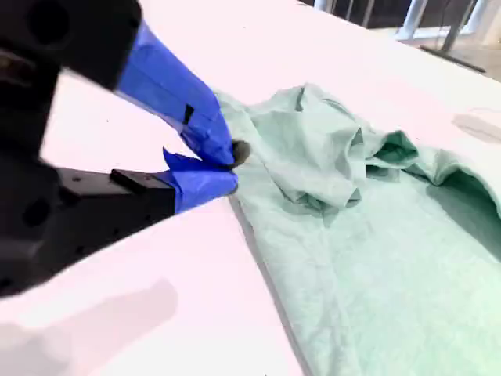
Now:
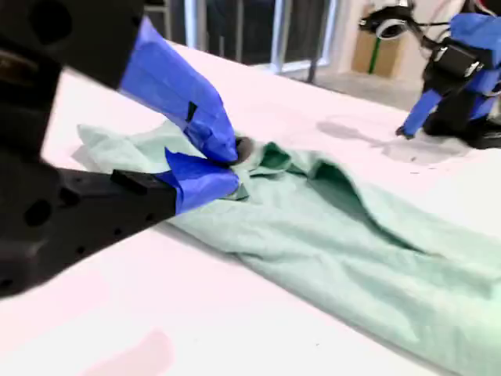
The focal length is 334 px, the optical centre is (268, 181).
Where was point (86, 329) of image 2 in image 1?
[169, 323]
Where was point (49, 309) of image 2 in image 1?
[140, 292]
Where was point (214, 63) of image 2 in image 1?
[339, 30]
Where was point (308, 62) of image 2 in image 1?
[448, 28]
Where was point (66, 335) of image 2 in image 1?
[150, 325]
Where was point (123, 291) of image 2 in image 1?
[209, 287]
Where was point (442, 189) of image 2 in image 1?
out of view
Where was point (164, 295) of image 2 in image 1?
[248, 303]
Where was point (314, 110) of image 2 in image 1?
[451, 95]
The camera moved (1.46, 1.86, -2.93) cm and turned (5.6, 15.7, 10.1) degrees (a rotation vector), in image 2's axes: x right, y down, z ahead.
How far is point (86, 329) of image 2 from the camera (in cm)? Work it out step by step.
Same point in image 1: (169, 323)
Lens distortion: too large to triangulate
Depth ≈ 15.6 cm
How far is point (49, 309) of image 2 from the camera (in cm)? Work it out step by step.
Same point in image 1: (140, 292)
Lens distortion: too large to triangulate
Depth ≈ 16.2 cm
